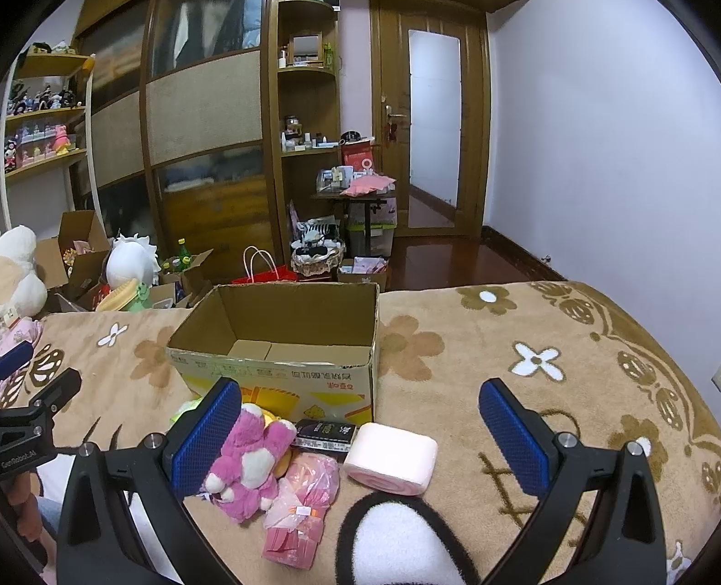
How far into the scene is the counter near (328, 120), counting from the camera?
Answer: not visible
Is a pink packet in the frame?
Answer: yes
Check whether the camera can see a pink swirl-roll cushion.
Answer: yes
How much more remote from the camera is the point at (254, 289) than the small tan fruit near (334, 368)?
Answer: can't see any small tan fruit
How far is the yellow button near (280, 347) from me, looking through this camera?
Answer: not in frame
